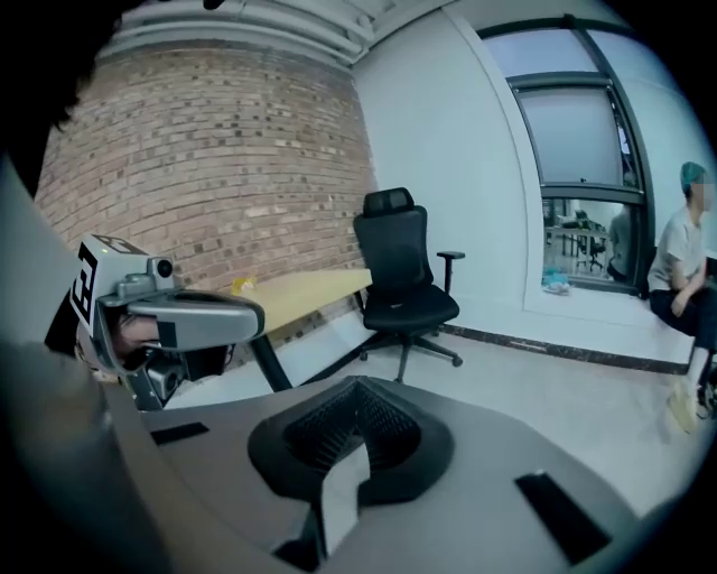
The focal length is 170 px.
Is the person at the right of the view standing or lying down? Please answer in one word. Sitting
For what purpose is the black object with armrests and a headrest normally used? Sitting at a desk
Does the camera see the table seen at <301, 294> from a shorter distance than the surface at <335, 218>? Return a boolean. True
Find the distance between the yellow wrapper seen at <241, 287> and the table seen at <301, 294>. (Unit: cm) 33.8
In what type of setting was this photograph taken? An indoor office
